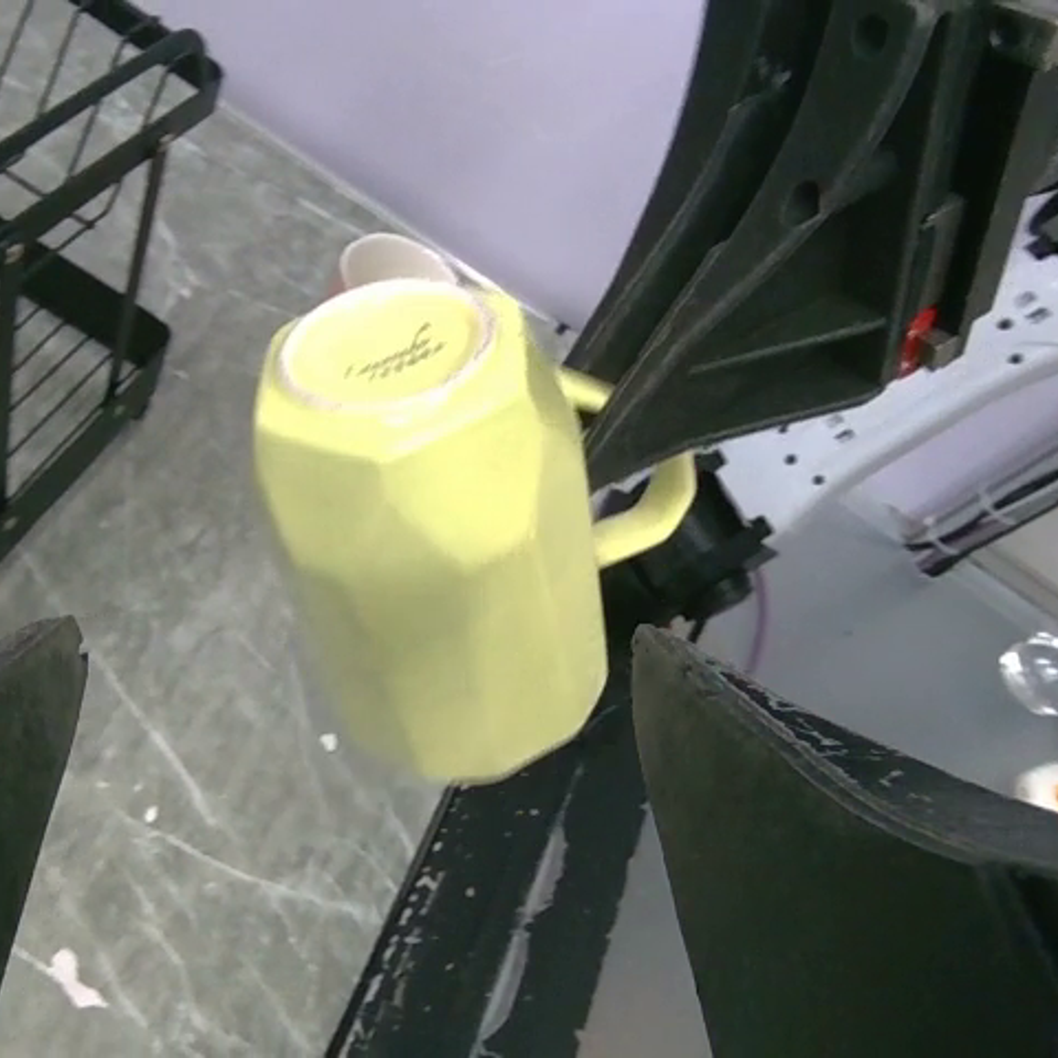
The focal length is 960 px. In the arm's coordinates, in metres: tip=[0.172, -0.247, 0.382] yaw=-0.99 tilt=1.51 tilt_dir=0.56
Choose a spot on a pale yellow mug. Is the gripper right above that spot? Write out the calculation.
Pale yellow mug: at (424, 479)
Where the gripper would land: (94, 1011)
Gap right in the picture ≈ 0.016 m
Gap up in the picture ≈ 0.046 m
Picture right, in the arm's axes = (cos(yaw), sin(yaw)) = (cos(-0.99), sin(-0.99)) = (0.549, -0.836)
Picture up, in the arm's axes = (-sin(yaw), cos(yaw)) = (0.836, 0.549)
Move = gap right × picture right + gap up × picture up = 0.016 × (0.549, -0.836) + 0.046 × (0.836, 0.549) = (0.047, 0.012) m
New position = tip + move = (0.172, -0.247) + (0.047, 0.012) = (0.219, -0.235) m
Distance to move = √(0.047² + 0.012²) = 0.049 m
Lined up (within 0.02 m)? 0.049 ≥ 0.02, so no
